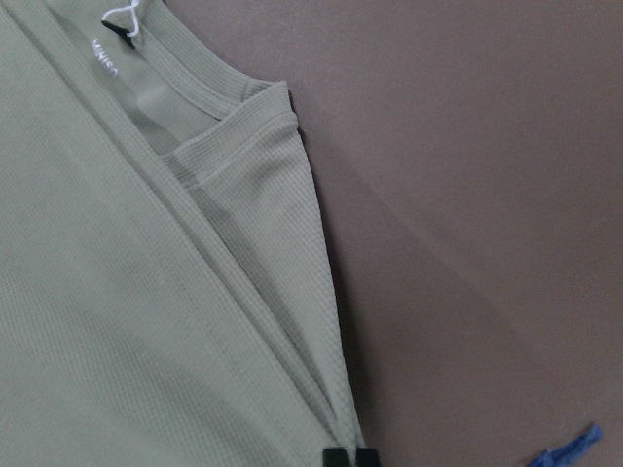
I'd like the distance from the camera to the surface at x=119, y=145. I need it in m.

About 0.227 meters.

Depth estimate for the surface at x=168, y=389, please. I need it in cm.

19.9 centimeters from the camera.

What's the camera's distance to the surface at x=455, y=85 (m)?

I'd estimate 0.207 meters.

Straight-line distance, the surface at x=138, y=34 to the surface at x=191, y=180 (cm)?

Estimated: 8.4 centimeters.

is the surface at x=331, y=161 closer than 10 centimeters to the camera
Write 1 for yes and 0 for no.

0

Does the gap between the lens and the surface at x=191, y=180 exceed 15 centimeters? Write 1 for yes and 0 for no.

1

